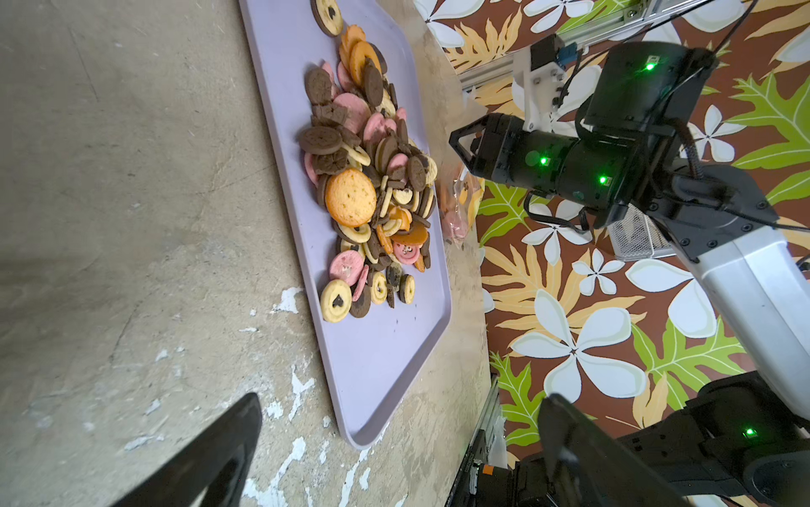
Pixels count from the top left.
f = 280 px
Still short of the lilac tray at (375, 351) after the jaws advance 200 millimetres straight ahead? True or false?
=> false
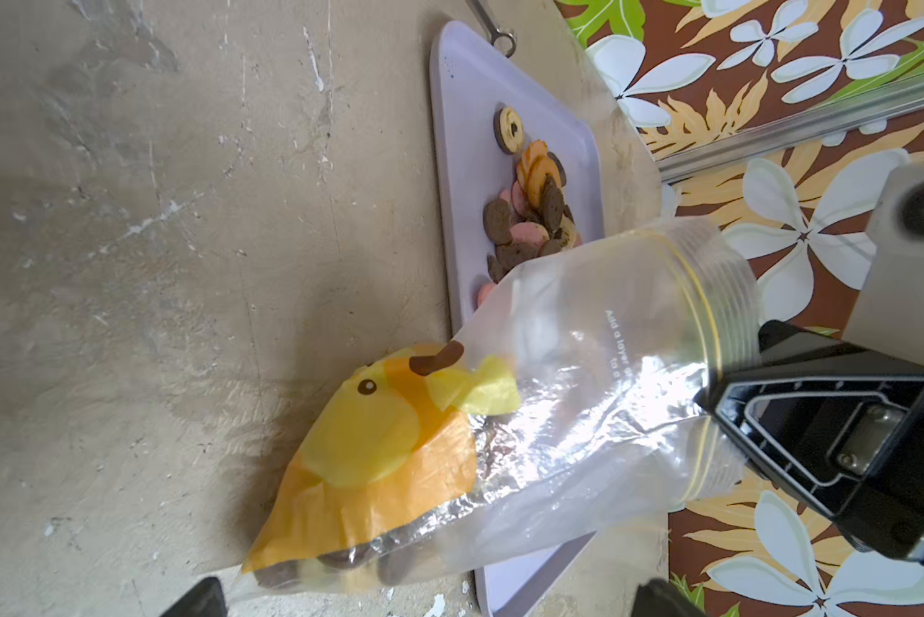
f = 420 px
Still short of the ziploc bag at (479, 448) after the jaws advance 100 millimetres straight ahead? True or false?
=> false
